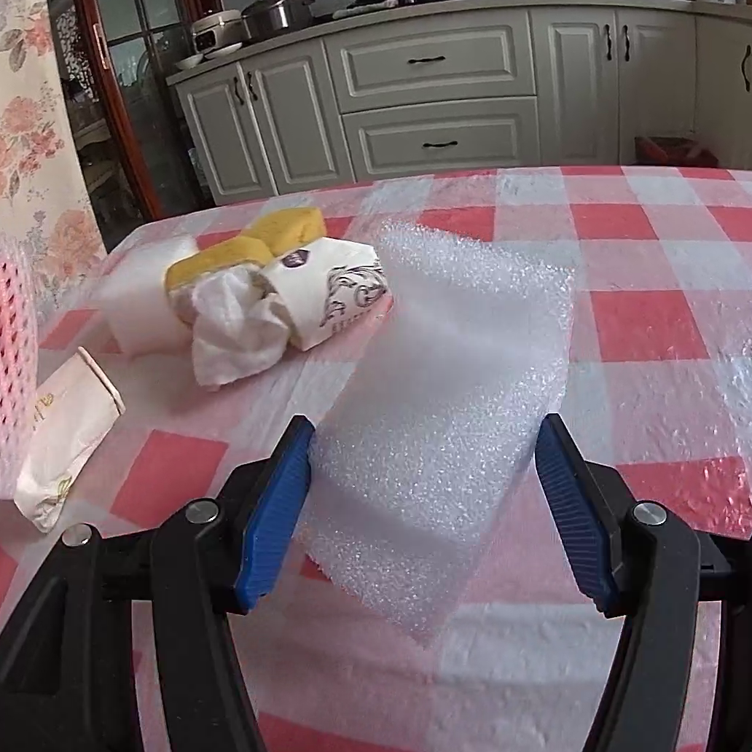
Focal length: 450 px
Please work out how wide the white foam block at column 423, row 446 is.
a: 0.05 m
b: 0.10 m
a
